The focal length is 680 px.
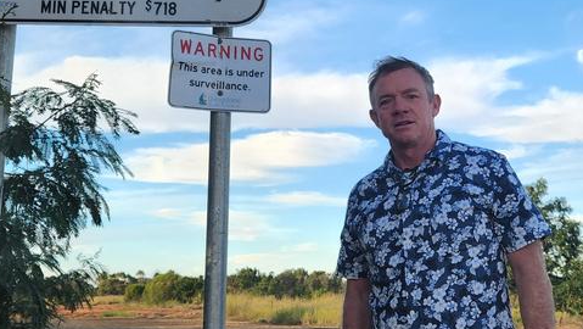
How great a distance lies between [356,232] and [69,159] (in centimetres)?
187

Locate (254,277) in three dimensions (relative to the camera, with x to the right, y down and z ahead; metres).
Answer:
(-2.20, 6.81, 40.98)

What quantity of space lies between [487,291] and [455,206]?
33cm

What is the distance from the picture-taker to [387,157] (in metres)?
2.95

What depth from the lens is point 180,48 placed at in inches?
138

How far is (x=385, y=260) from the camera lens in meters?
2.66

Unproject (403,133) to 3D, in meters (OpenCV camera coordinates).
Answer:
(0.45, -0.13, 2.73)

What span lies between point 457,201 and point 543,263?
1.34 feet

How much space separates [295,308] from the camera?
20.9 meters

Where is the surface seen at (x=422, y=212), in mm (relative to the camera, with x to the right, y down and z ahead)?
(507, 185, 2605)

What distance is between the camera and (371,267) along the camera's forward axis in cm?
277

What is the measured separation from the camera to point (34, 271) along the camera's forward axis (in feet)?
13.1

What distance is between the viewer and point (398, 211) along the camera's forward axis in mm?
2681

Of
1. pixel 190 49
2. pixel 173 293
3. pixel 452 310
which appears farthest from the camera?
pixel 173 293

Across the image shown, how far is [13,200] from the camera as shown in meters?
3.84

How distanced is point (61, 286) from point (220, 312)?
158cm

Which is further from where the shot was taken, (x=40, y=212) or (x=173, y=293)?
(x=173, y=293)

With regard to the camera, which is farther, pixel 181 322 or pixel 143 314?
pixel 143 314

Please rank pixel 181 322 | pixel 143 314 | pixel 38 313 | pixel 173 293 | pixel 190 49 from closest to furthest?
pixel 190 49, pixel 38 313, pixel 181 322, pixel 143 314, pixel 173 293

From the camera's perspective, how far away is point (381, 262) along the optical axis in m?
2.67

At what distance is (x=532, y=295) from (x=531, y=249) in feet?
0.58

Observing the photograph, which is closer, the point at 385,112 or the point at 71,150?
the point at 385,112

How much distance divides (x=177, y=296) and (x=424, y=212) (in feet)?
94.4
